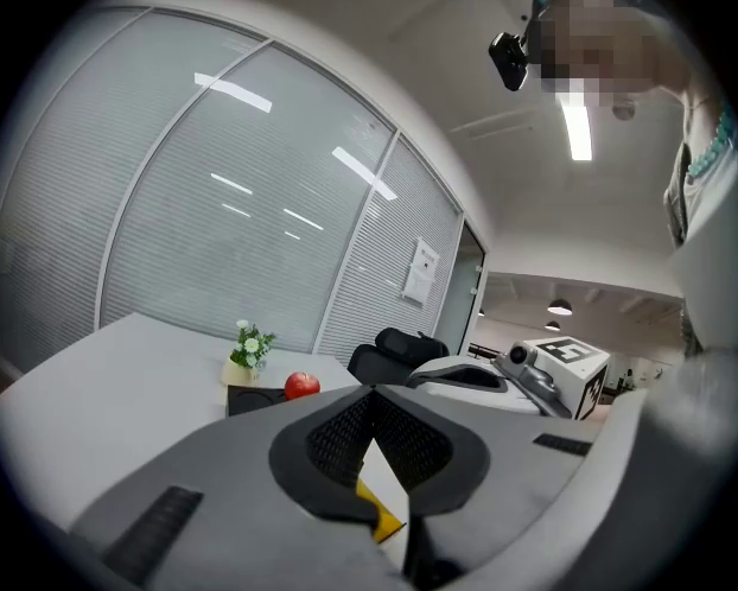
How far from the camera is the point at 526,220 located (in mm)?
1997

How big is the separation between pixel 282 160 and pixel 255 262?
0.531 meters

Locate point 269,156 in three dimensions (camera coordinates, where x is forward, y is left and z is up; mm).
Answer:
(681, 487, 682)

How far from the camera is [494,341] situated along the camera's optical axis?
4420mm

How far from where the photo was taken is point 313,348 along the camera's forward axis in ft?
3.176

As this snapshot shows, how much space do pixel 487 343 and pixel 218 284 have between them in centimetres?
586.2

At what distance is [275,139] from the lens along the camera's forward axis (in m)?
0.673

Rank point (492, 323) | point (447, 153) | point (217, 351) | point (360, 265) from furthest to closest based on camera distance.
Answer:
1. point (492, 323)
2. point (447, 153)
3. point (360, 265)
4. point (217, 351)

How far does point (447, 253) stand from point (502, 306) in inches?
155.89

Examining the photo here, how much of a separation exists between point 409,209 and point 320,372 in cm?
126.2

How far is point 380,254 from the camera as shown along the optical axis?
1179mm

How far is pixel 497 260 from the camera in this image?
88.11 inches

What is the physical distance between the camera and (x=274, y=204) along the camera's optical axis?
29.59 inches

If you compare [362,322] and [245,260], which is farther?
[362,322]

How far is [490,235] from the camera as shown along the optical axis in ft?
7.438

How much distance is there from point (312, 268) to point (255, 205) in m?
0.418

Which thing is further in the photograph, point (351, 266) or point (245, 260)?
point (351, 266)

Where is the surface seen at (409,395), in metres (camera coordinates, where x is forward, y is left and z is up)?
(0.092, -0.023, -0.057)

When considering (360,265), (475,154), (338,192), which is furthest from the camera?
(475,154)

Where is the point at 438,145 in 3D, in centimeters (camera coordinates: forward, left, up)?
(138.3, -67.5, 148.0)

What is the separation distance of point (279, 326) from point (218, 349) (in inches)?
12.44

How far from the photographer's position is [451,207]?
164.6cm
